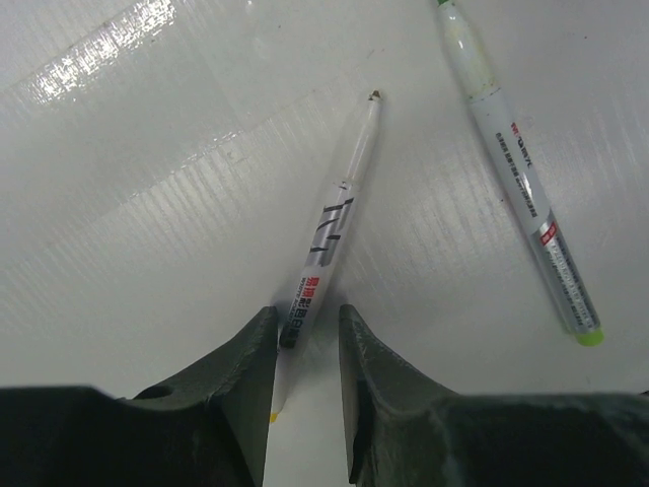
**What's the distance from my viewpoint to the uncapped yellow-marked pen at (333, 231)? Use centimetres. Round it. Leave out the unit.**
13

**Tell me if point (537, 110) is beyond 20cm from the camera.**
Nope.

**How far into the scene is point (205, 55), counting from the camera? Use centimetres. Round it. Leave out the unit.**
12

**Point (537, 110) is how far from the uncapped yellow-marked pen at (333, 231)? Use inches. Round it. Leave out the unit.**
3

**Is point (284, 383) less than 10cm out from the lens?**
Nope.

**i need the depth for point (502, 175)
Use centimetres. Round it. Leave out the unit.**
13

